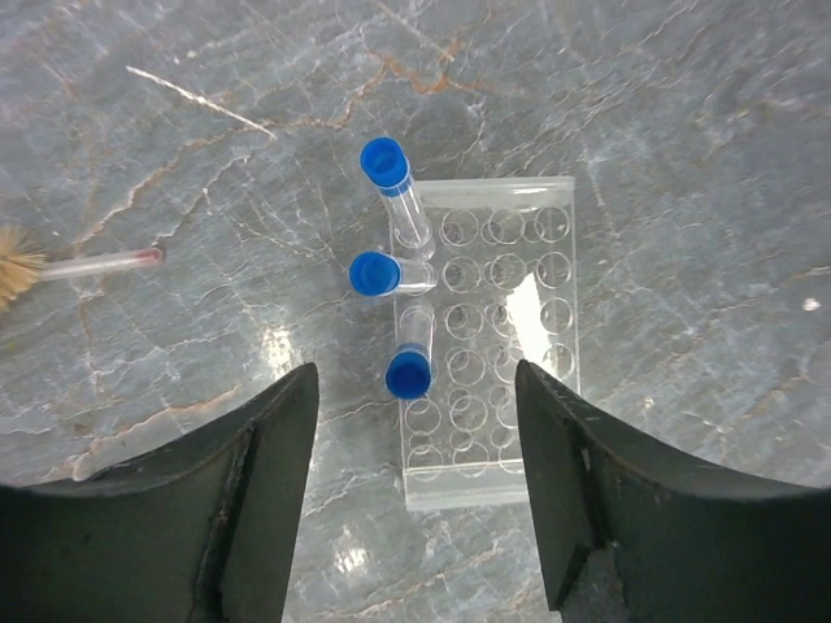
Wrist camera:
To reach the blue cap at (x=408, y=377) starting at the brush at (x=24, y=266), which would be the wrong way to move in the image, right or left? Left
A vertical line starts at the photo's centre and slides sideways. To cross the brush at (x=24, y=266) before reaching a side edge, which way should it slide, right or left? Left
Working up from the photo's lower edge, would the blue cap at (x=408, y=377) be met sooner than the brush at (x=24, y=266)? Yes
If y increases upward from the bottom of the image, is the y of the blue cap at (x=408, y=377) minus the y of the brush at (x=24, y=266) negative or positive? Negative
